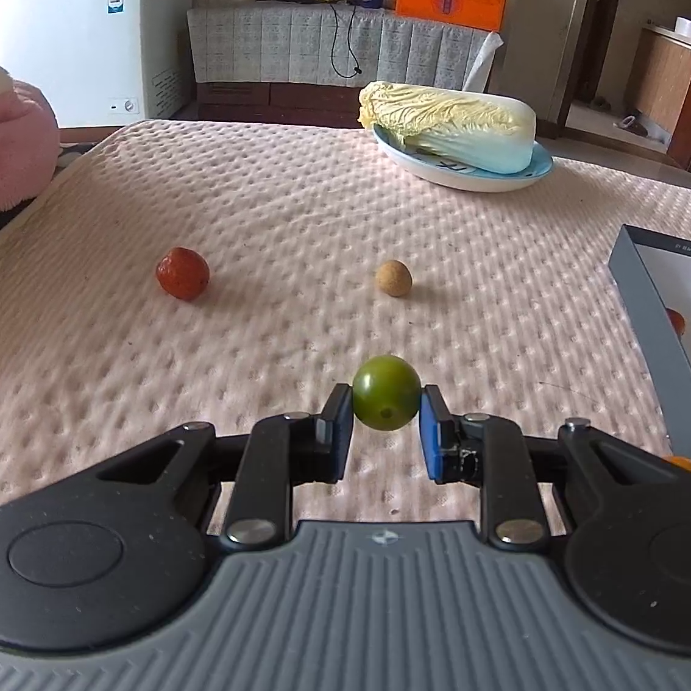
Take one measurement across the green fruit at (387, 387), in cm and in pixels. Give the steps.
Real span ≈ 2.5 cm
Endpoints: (387, 354), (387, 431)
Span in pixels = 431 - 354 = 77 px
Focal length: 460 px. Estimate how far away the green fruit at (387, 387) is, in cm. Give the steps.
Distance = focal length · real span / span in pixels = 460 · 2.5 / 77 = 14.9 cm
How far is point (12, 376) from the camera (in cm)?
19.9
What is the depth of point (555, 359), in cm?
27.5
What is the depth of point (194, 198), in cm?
37.1
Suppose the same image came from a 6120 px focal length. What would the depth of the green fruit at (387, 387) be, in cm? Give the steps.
Distance = focal length · real span / span in pixels = 6120 · 2.5 / 77 = 198.7 cm
